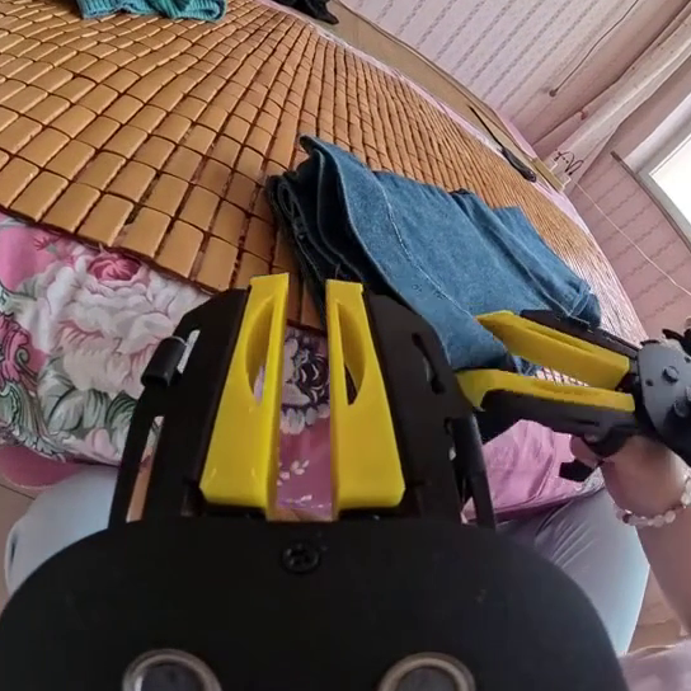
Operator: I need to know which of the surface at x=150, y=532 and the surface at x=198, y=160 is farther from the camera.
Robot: surface at x=198, y=160
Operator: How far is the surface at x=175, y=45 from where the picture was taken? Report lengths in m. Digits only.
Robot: 0.286
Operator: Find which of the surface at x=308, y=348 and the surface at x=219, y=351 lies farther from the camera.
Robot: surface at x=308, y=348
